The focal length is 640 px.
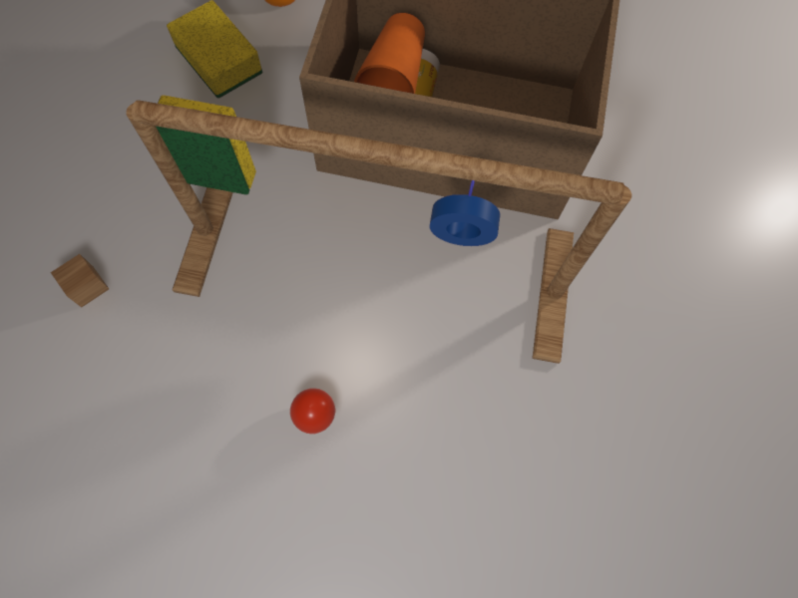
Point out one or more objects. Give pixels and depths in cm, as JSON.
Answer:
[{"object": "cup", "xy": [395, 55], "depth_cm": 70.5}, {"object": "ball", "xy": [312, 411], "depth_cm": 63.9}]

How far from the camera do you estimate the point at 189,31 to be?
2.669ft

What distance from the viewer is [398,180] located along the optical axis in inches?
30.31

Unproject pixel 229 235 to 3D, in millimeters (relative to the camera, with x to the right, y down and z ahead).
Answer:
(-199, -75, 757)

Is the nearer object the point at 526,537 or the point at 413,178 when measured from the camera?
the point at 526,537

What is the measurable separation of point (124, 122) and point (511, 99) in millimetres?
494

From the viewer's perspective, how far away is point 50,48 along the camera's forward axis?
85.0cm

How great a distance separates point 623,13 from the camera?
2.917 feet

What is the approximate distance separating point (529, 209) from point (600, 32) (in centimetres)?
20.8

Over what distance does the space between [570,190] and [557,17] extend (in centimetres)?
32.5

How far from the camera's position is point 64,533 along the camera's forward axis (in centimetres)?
63.7

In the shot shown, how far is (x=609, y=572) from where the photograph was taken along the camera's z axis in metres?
0.633

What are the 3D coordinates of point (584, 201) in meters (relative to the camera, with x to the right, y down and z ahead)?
(0.225, -0.118, 0.782)

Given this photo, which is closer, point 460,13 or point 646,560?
point 646,560

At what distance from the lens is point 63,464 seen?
0.660 meters

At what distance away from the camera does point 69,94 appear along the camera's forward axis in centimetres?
82.4

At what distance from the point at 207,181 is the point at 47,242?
0.253 metres

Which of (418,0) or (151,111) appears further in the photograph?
(418,0)
